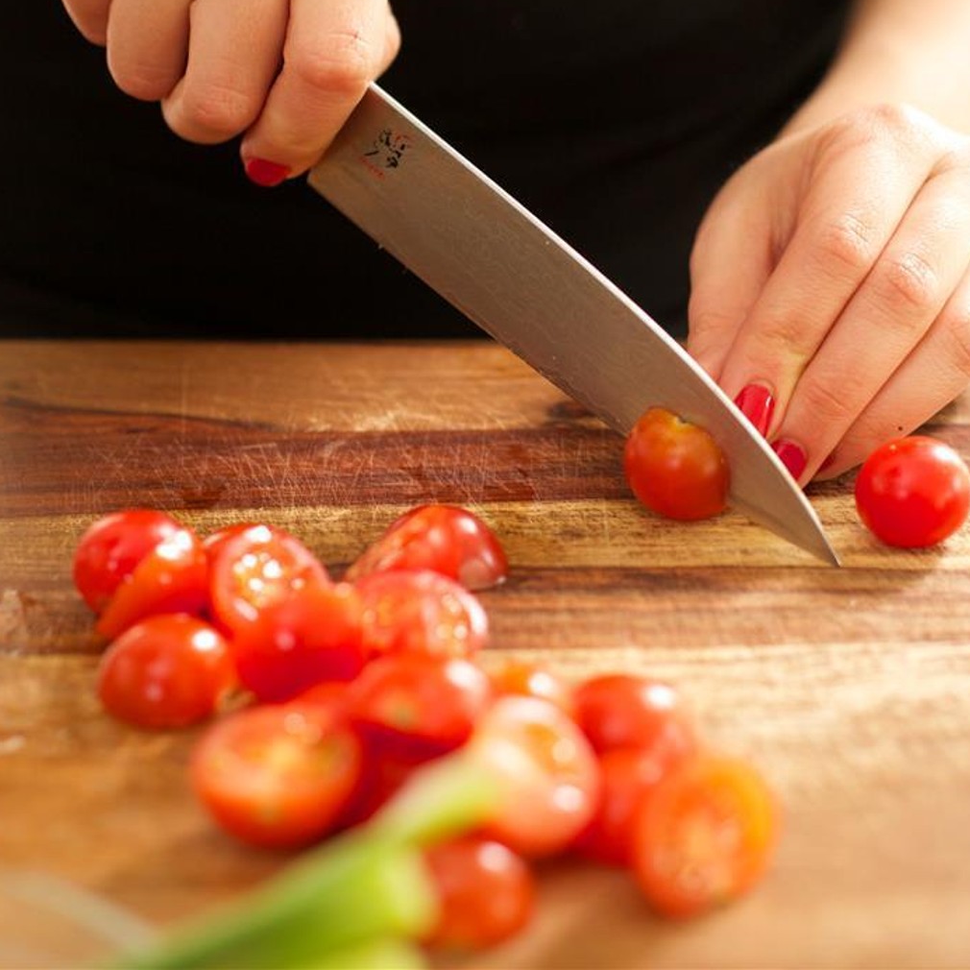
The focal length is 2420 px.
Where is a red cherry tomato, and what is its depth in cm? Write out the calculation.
Pixel: (278, 773)
Edges: (192, 785), (360, 761)
Size in pixels = √((360 − 192)² + (785 − 761)²) = 170 px
Real size ≈ 3.1 cm
Distance from the camera = focal length × real size / size in pixels = 2420 × 3.1 / 170 = 44.1 cm
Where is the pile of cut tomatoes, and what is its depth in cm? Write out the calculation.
Pixel: (404, 711)
Edges: (75, 575), (767, 861)
Size in pixels = √((767 − 75)² + (861 − 575)²) = 749 px
Real size ≈ 14.2 cm
Distance from the camera = focal length × real size / size in pixels = 2420 × 14.2 / 749 = 45.9 cm
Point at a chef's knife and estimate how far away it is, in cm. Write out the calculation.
Pixel: (541, 297)
Edges: (338, 134), (837, 560)
Size in pixels = √((837 − 338)² + (560 − 134)²) = 656 px
Real size ≈ 15.0 cm
Distance from the camera = focal length × real size / size in pixels = 2420 × 15.0 / 656 = 55.3 cm
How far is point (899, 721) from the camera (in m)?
0.482
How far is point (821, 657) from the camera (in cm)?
50.0
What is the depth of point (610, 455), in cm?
58.3
